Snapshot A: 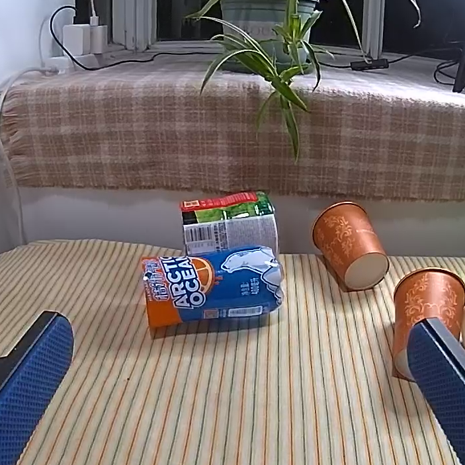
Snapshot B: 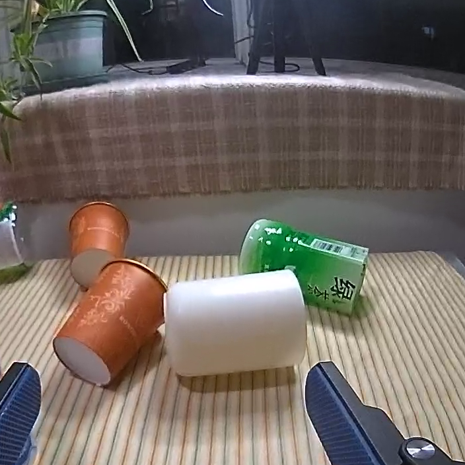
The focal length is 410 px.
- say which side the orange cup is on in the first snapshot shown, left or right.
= right
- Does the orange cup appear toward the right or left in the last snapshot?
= left
